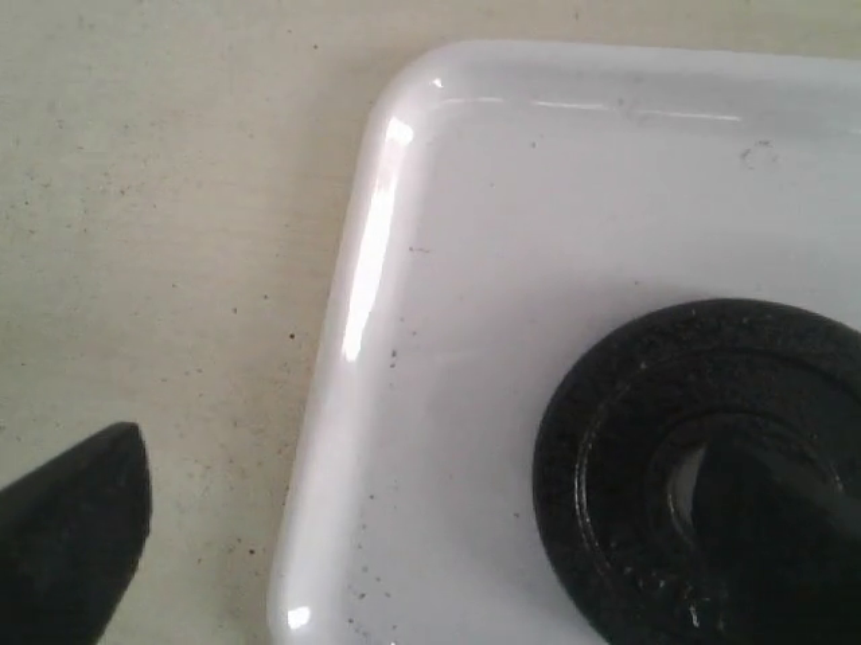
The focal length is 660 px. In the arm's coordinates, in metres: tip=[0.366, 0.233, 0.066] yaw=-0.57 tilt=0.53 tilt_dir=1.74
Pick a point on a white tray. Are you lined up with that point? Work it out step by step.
White tray: pixel (444, 269)
Where the gripper would land: (507, 418)
Offset right in the picture ≈ -0.020 m
Offset up in the picture ≈ 0.041 m
Picture right, in the arm's axes = (cos(yaw), sin(yaw)) = (cos(-0.57), sin(-0.57)) = (0.842, -0.540)
Picture up, in the arm's axes = (-sin(yaw), cos(yaw)) = (0.540, 0.842)
Move = offset right · picture right + offset up · picture up = -0.020 · (0.842, -0.540) + 0.041 · (0.540, 0.842) = (0.005, 0.045) m
Goal = tip + move = (0.366, 0.233) + (0.005, 0.045) = (0.371, 0.278) m
Distance to move = √(0.005² + 0.045²) = 0.045 m
Lined up (within 0.02 m)? 0.045 ≥ 0.02, so no
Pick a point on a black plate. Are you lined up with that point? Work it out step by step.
Black plate: pixel (632, 444)
Where the gripper would land: (507, 418)
Offset right in the picture ≈ 0.032 m
Offset up in the picture ≈ -0.002 m
Picture right, in the arm's axes = (cos(yaw), sin(yaw)) = (cos(-0.57), sin(-0.57)) = (0.842, -0.540)
Picture up, in the arm's axes = (-sin(yaw), cos(yaw)) = (0.540, 0.842)
Move = offset right · picture right + offset up · picture up = 0.032 · (0.842, -0.540) + (-0.002) · (0.540, 0.842) = (0.026, -0.019) m
Goal = tip + move = (0.366, 0.233) + (0.026, -0.019) = (0.392, 0.214) m
Distance to move = √(0.026² + (-0.019)²) = 0.032 m
Lined up (within 0.02 m)? 0.032 ≥ 0.02, so no
